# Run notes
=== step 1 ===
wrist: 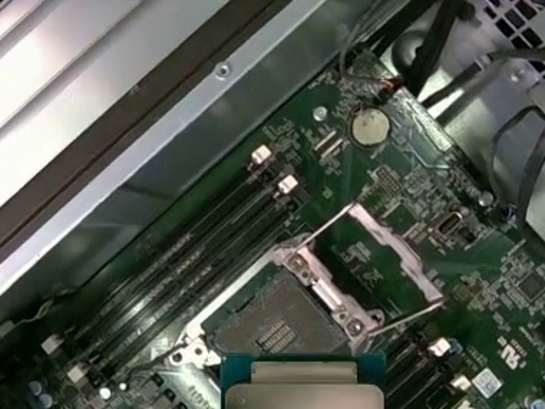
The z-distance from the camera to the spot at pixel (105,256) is 30.5 centimeters.
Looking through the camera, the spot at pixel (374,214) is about 30.9 centimeters away.
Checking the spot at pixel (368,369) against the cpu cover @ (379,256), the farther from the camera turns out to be the cpu cover @ (379,256).
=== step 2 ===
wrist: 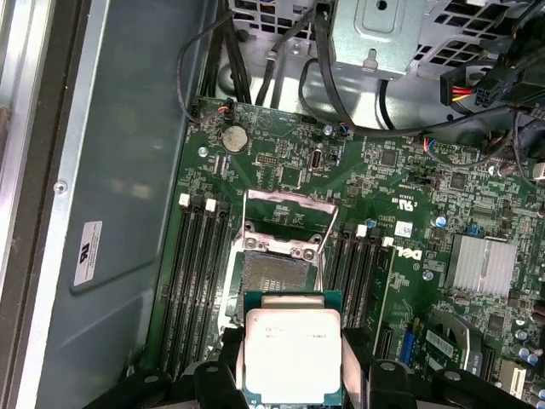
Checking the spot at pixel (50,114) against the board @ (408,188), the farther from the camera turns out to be the board @ (408,188).
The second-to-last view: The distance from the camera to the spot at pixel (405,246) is 24.7 centimeters.
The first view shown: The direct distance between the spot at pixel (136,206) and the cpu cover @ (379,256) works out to 13.2 centimeters.
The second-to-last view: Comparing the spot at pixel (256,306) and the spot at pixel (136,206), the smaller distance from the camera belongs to the spot at pixel (136,206).
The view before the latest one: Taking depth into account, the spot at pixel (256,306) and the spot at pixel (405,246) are 9.5 centimeters apart.
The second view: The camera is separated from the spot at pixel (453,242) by 26.6 centimeters.
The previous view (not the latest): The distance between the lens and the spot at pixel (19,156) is 33.7 centimeters.
